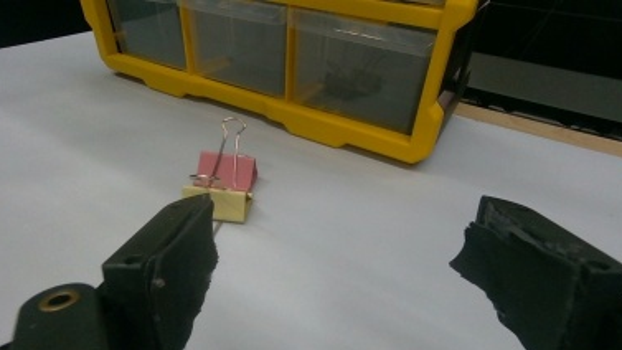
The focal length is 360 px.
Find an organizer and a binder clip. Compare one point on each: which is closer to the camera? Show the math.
Organizer: at (347, 68), depth ≈ 29.0 cm
Binder clip: at (225, 177), depth ≈ 25.8 cm
Depths: 25.8 < 29.0
Closer to the camera: binder clip
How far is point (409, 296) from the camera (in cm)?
19.7
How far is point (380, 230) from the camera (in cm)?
23.8
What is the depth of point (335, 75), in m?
0.298
